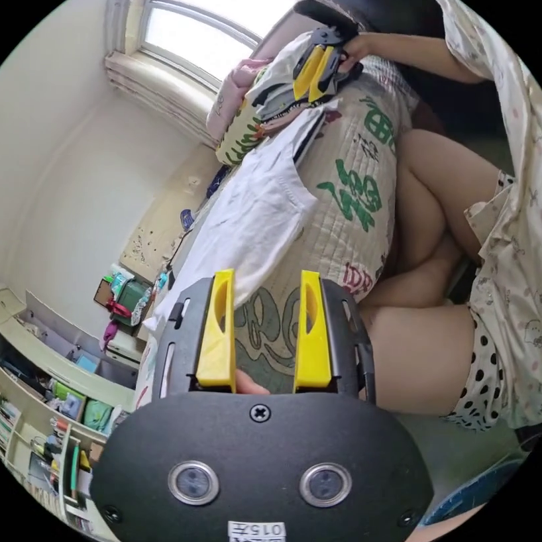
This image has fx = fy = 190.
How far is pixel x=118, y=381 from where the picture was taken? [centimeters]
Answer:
Approximately 244.0 centimeters
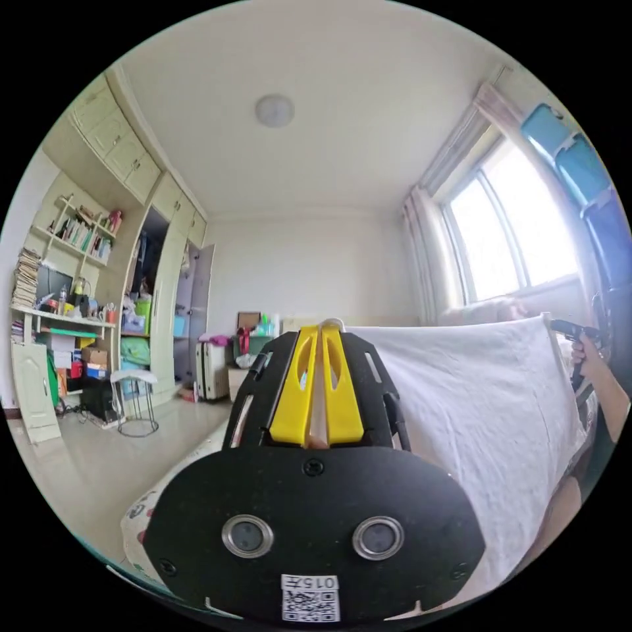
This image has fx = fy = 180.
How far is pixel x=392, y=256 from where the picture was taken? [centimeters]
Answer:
Approximately 364.0 centimeters
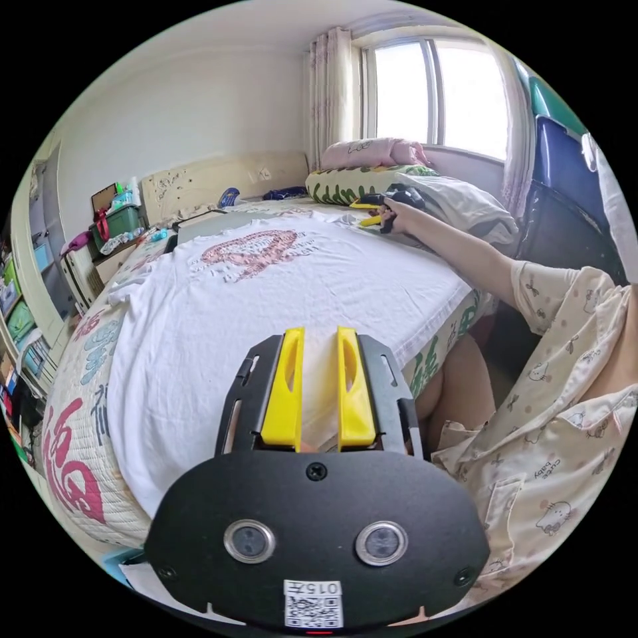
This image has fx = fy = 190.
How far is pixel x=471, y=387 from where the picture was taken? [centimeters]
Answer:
Approximately 47.6 centimeters
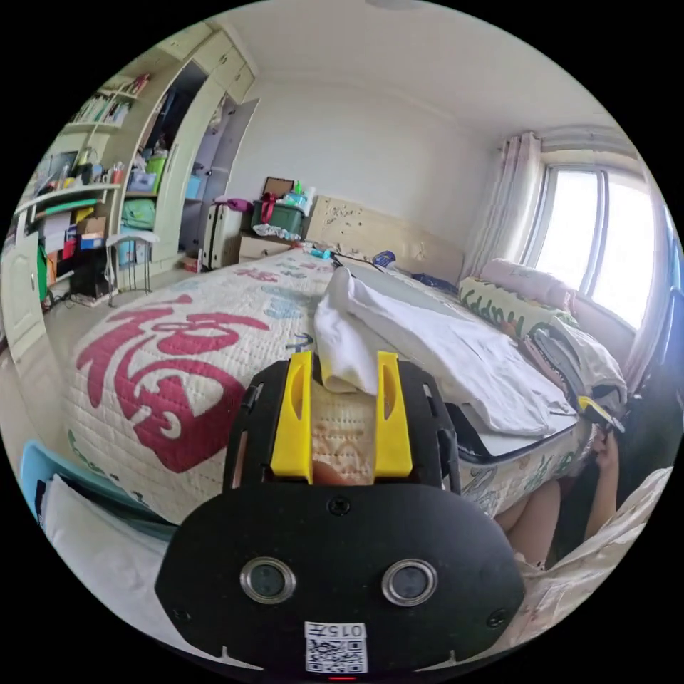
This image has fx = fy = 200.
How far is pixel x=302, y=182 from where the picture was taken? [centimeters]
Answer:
Approximately 240.3 centimeters
